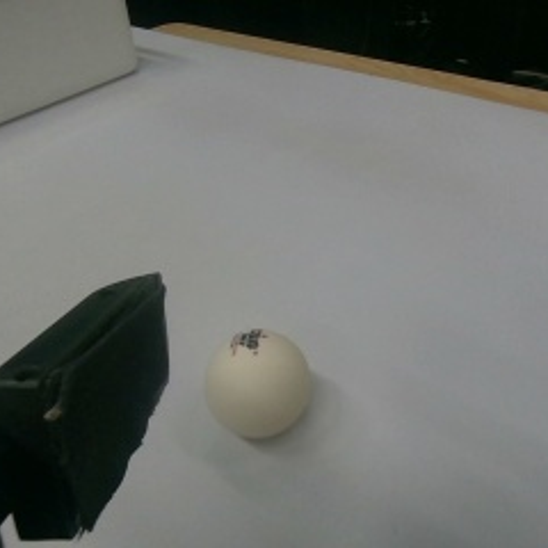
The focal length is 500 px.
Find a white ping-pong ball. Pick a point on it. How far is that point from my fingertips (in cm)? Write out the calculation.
Where the fingertips would meet: pixel (364, 302), depth ~ 11.2 cm
White ping-pong ball: pixel (256, 375), depth ~ 17.2 cm
Ahead = object depth - fingertip depth = 17.2 - 11.2 = 6.0 cm
Right of the fingertips ~ -3.3 cm
Down from the fingertips ~ 2.9 cm
Total distance = sqrt(ahead**2 + right**2 + down**2) = sqrt(6.0**2 + (-3.3)**2 + 2.9**2) = 7.4 cm
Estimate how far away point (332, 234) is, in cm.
29.4
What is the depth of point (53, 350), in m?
0.067
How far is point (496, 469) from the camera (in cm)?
18.3
